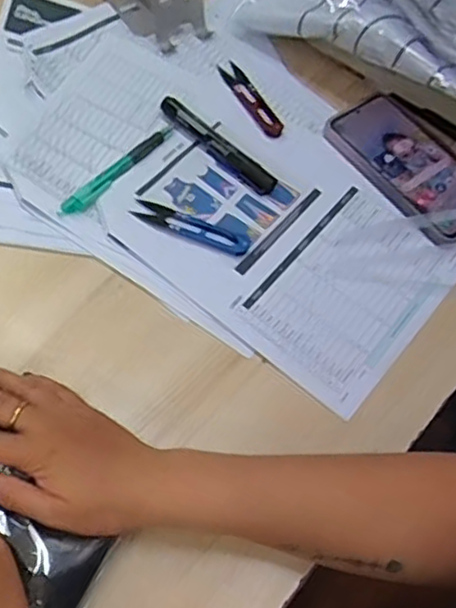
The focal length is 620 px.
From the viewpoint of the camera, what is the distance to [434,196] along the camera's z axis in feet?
1.954

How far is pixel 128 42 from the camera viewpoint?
64.9 centimetres

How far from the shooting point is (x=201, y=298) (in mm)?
509

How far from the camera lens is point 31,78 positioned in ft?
1.951

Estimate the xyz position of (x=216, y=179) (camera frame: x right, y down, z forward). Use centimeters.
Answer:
(-1.1, -10.9, 57.6)

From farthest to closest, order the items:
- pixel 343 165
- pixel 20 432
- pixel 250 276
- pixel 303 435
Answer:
1. pixel 343 165
2. pixel 250 276
3. pixel 303 435
4. pixel 20 432

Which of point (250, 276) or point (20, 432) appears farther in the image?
point (250, 276)

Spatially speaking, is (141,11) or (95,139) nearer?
(95,139)

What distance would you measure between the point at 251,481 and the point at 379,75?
41.6 cm

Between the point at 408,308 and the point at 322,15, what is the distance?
28.8 cm

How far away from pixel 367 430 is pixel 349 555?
0.125 meters

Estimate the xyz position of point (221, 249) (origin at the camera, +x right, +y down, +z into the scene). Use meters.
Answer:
(-0.006, -0.045, 0.535)

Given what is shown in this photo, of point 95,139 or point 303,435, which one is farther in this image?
point 95,139

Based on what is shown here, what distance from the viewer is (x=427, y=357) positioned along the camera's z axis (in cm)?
52.6

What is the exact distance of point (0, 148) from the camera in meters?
0.555

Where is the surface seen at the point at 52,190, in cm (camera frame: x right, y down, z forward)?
(-15.1, -9.6, 53.9)

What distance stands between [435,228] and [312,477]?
11.27 inches

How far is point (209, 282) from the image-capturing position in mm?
516

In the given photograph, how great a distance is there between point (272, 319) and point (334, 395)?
7.9 cm

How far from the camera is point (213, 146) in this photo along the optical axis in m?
0.587

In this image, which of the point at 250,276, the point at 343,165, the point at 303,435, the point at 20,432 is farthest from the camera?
the point at 343,165

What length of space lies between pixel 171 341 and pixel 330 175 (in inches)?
8.81

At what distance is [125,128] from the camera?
588 mm
